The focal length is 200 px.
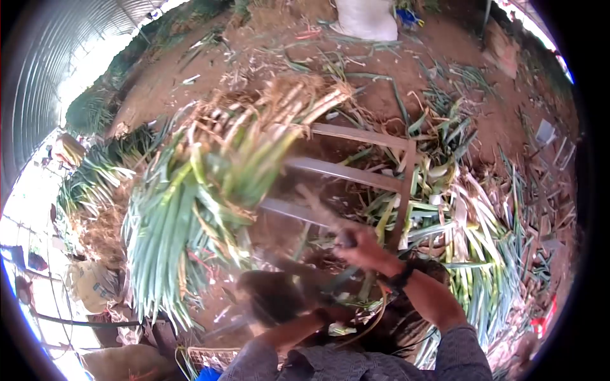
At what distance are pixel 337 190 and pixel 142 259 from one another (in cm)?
87.0

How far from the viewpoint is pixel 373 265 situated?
34.2cm

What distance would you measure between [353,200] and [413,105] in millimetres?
717

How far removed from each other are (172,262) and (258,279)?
0.292m

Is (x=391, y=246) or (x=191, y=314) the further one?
(x=191, y=314)

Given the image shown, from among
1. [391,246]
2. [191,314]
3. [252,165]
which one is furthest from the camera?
[191,314]

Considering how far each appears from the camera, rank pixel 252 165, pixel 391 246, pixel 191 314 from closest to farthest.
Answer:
pixel 391 246
pixel 252 165
pixel 191 314

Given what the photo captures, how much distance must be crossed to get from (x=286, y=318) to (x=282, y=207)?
37.0 centimetres

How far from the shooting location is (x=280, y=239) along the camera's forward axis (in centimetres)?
90.2

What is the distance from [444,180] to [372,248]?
0.630 metres

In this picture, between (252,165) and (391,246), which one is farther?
(252,165)

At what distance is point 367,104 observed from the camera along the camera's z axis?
3.447 feet

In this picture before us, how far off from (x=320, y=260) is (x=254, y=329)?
474 mm

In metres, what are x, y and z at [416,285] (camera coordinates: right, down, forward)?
(0.249, 0.205, 0.293)

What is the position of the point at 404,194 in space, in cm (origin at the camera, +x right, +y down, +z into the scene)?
(34.6, 3.6, 53.1)

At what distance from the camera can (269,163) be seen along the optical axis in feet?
2.080

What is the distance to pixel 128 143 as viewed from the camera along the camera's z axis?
1334mm

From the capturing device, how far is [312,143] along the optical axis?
96.1cm

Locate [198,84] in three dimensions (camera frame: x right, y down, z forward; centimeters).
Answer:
(-94.7, -100.5, 163.1)

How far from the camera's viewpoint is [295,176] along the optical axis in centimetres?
94.6

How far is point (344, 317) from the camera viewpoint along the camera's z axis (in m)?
0.416

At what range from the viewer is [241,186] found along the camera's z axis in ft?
1.962
